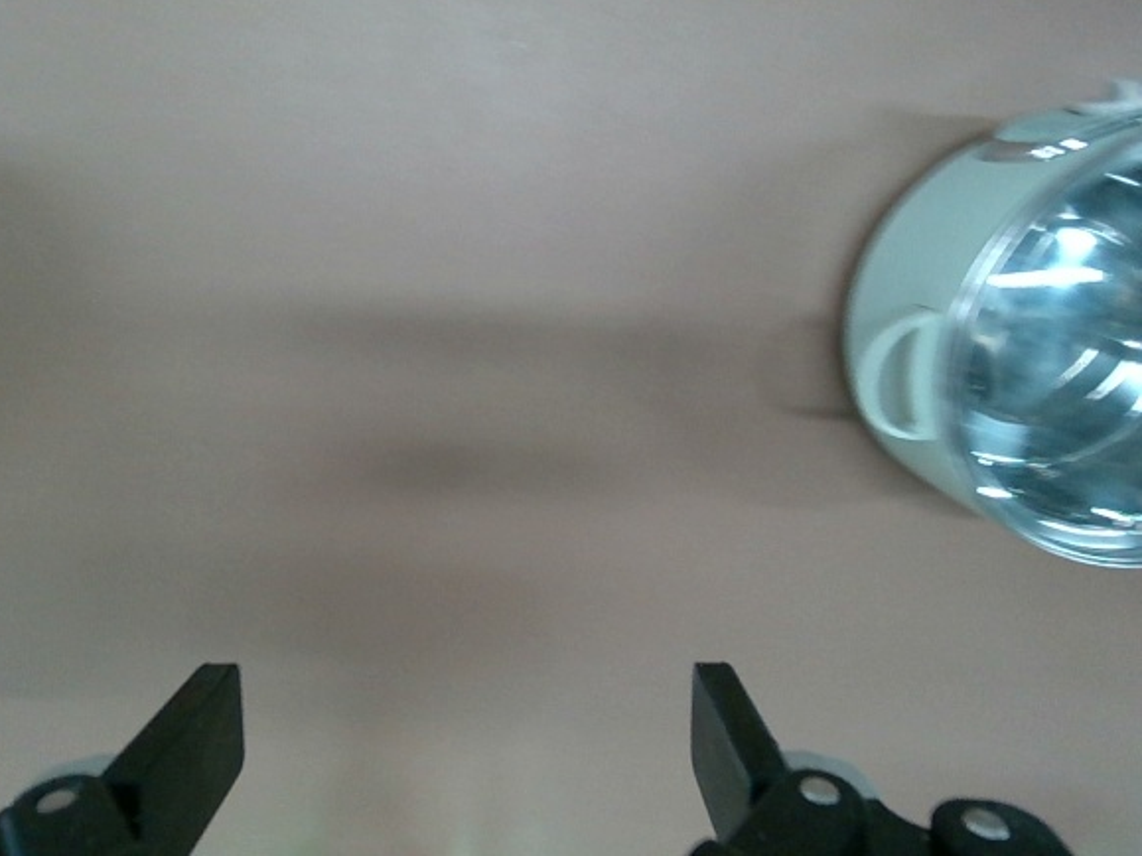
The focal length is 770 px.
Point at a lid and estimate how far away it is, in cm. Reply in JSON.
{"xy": [1044, 397], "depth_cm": 50.2}
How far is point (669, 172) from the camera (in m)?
0.494
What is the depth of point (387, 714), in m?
0.600
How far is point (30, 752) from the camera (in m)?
0.600
